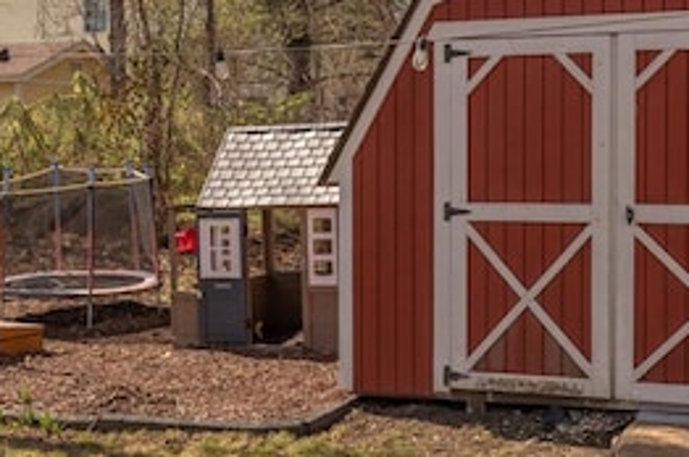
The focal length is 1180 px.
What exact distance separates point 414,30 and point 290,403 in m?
2.41

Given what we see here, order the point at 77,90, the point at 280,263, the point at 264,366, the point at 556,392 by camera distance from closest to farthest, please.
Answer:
1. the point at 556,392
2. the point at 264,366
3. the point at 280,263
4. the point at 77,90

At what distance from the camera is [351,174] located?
7.22m

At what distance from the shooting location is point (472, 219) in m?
6.90

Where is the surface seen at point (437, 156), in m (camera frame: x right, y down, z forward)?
(0.56, -0.43, 6.97)

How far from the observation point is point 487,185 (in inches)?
270

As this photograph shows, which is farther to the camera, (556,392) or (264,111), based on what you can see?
(264,111)

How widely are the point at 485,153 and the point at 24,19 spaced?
2435 cm

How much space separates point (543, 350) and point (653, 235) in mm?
920

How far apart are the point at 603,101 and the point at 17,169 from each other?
1160 centimetres

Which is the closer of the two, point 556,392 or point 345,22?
point 556,392

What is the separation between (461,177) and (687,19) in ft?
5.12

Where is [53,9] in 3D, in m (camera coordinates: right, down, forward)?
(-5.99, -4.54, 24.26)

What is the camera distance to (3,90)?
2438 cm

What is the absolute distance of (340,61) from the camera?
18.6m

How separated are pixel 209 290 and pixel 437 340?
292 cm

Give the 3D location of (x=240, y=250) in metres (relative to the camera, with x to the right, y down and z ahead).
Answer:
(-0.82, 0.17, 9.41)

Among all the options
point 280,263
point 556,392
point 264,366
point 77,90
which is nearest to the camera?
point 556,392

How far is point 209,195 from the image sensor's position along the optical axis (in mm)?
9425

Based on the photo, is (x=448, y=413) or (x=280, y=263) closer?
(x=448, y=413)

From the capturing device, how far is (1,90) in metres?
24.4

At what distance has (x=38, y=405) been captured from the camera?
24.1ft

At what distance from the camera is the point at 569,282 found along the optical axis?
6711 millimetres
